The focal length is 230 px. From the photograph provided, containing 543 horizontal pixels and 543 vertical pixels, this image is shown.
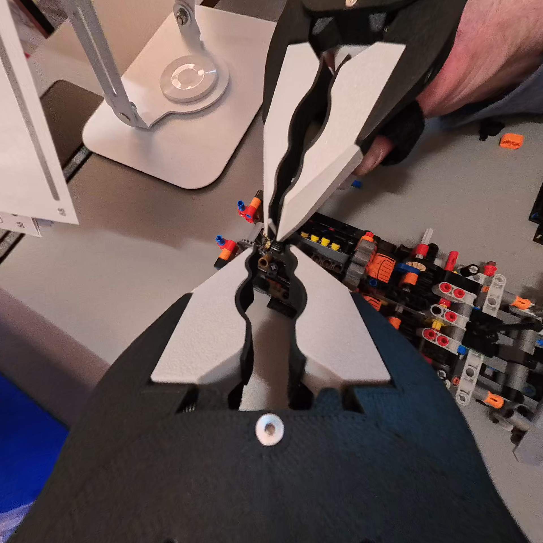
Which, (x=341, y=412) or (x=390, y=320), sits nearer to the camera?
(x=341, y=412)

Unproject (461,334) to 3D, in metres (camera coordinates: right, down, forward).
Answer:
(0.114, 0.038, 0.137)

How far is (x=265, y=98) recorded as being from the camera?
5.22 inches

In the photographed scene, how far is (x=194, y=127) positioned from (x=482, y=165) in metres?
0.271

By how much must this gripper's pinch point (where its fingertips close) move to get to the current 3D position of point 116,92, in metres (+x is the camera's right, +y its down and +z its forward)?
(-0.130, -0.135, 0.040)

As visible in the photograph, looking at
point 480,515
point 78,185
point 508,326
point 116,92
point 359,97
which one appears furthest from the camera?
point 78,185

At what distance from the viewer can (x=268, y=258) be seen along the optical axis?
0.514 ft

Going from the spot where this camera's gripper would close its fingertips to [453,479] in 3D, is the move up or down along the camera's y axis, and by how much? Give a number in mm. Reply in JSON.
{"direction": "down", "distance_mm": 57}

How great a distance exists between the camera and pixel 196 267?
199 mm

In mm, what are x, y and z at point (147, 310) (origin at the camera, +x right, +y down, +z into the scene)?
(-105, 33, 193)

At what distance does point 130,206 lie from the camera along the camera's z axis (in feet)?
0.722

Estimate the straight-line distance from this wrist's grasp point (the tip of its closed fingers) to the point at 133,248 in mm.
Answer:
139

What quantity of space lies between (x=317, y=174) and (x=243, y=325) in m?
0.085

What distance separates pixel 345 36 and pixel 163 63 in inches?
9.50

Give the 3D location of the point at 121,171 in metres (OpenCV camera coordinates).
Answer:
(-0.152, -0.102, 0.231)

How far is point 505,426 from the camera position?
5.80 inches

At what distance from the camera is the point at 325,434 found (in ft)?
0.159

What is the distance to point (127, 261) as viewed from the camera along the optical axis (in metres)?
0.206

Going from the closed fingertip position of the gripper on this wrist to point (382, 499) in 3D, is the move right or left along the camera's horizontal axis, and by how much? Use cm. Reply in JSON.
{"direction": "right", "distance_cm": 1.9}

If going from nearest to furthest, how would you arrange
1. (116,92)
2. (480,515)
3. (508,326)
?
(480,515) → (508,326) → (116,92)

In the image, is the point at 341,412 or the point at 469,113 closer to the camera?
the point at 341,412

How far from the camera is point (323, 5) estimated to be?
0.361ft

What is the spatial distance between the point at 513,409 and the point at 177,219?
0.890 feet

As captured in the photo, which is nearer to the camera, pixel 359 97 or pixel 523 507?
pixel 359 97

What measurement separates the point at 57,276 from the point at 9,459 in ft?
0.451

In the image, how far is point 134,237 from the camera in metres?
0.211

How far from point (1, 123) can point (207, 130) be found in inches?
7.10
